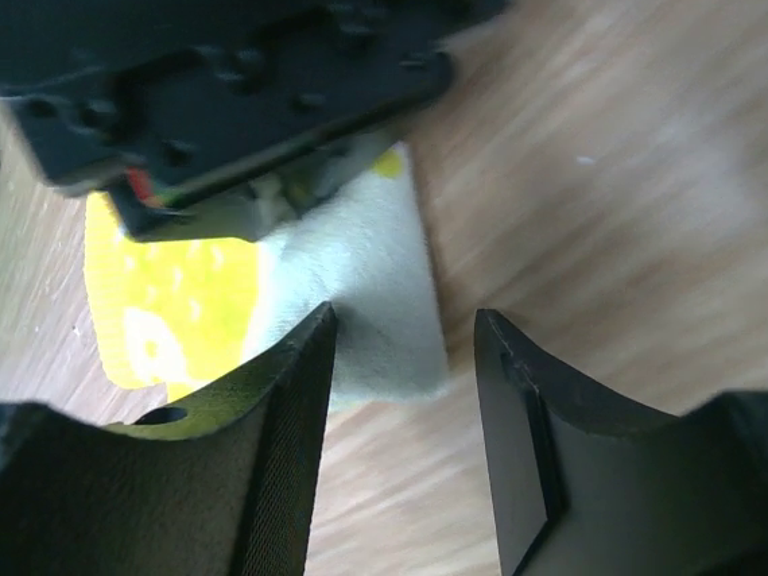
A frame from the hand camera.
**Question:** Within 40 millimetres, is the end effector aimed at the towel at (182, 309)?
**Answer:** No.

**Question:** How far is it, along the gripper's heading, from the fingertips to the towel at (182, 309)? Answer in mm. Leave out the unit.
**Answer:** 32

